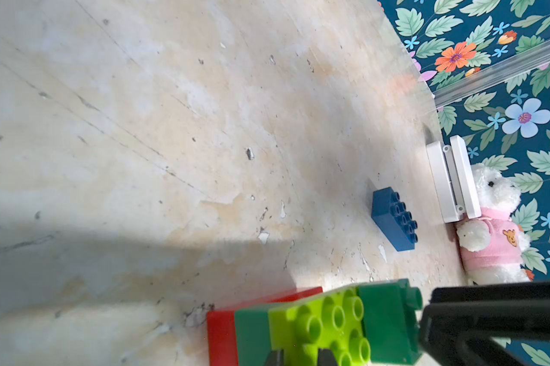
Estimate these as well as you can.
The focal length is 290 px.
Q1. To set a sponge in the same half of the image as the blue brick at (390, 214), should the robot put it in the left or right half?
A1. right

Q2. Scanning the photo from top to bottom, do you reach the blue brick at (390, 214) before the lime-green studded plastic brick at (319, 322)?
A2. yes

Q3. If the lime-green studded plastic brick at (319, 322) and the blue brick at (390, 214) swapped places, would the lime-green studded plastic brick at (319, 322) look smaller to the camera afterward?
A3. yes

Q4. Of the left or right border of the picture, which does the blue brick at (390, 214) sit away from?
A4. left

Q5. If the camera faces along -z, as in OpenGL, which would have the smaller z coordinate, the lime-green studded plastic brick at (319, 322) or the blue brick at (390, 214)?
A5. the blue brick

